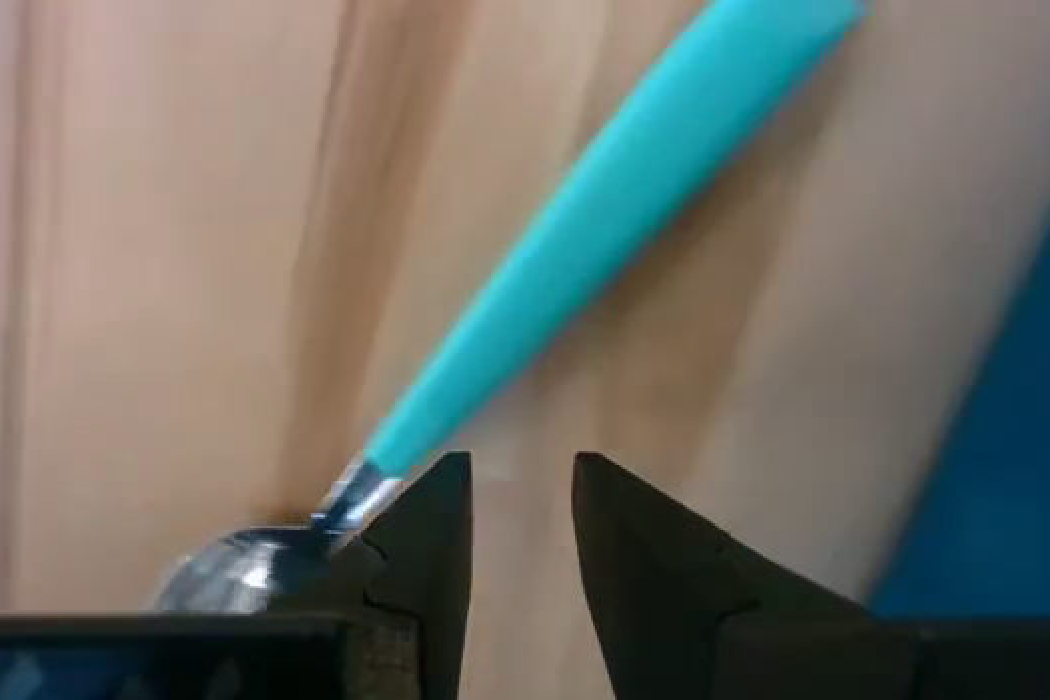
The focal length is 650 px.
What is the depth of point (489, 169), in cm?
11.9
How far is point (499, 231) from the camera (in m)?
0.122
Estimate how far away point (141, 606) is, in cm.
15.4
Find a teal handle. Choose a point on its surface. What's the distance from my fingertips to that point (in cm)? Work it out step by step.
Where the fingertips would meet: pixel (524, 480), depth ≈ 11.0 cm
Teal handle: pixel (750, 47), depth ≈ 9.9 cm
Ahead = object depth - fingertip depth = 9.9 - 11.0 = -1.1 cm
Right of the fingertips ≈ 3.4 cm
Down from the fingertips ≈ -6.8 cm
Total distance = √(ahead² + right² + down²) = √((-1.1)² + 3.4² + (-6.8)²) = 7.7 cm
